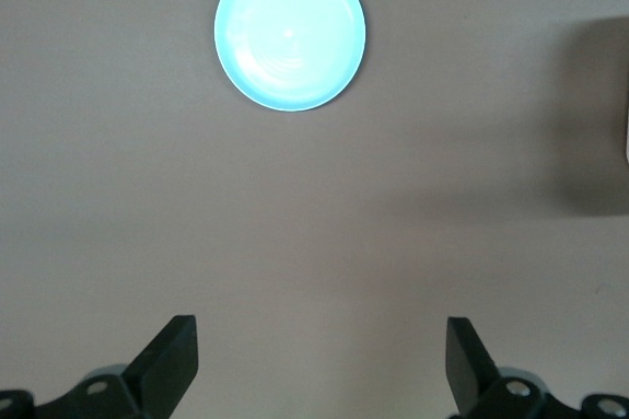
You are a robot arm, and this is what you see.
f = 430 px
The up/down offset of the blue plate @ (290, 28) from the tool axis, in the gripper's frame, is 8.6 in up.
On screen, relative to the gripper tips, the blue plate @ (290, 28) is higher.
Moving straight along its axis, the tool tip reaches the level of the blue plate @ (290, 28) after 15.2 in.
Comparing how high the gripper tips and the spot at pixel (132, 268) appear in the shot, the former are lower.
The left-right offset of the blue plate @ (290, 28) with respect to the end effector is 2.5 in to the left.
